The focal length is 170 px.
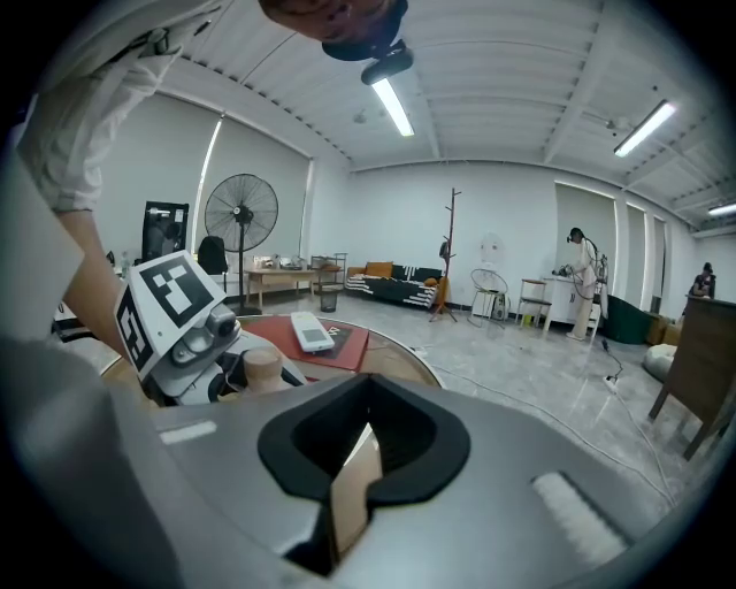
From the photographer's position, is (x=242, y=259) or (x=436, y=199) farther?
(x=436, y=199)

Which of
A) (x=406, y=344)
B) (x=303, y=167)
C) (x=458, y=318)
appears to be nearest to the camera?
(x=406, y=344)

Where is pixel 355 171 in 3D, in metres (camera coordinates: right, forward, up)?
(-0.332, 3.530, 2.703)

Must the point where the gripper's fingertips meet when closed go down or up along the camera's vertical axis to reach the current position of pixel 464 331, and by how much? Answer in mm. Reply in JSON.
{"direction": "down", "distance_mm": 428}

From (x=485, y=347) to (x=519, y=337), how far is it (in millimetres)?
732

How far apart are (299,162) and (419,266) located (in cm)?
295.4

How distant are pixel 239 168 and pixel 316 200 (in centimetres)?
141.8

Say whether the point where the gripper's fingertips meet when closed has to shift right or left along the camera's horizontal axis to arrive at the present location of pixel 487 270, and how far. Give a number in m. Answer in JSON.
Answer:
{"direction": "right", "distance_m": 1.864}

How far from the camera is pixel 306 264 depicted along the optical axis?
115.77 inches

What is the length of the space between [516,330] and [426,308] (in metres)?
1.387

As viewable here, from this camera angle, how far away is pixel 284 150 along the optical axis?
90.86 inches

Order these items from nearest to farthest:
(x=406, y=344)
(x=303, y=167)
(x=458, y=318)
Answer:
(x=406, y=344), (x=458, y=318), (x=303, y=167)

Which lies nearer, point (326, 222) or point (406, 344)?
point (406, 344)

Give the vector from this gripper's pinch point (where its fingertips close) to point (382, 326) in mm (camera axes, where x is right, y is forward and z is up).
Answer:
(136, 1744, -336)

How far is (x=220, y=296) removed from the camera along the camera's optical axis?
139mm

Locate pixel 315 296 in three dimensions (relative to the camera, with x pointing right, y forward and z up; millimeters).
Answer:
(-959, 2965, -107)

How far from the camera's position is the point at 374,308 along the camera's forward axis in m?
2.519

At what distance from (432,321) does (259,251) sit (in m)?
2.747

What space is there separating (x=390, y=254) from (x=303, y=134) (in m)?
2.744

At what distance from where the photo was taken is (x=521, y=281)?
2389 millimetres

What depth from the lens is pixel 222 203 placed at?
1.299 meters

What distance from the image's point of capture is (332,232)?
3.511 meters

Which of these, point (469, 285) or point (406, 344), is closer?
point (406, 344)

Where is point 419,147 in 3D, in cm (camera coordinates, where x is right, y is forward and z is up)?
(92.1, 269.2, 269.5)

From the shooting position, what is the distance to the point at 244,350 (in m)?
0.153

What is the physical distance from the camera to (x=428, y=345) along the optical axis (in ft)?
4.736

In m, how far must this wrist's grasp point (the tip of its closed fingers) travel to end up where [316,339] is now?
0.185
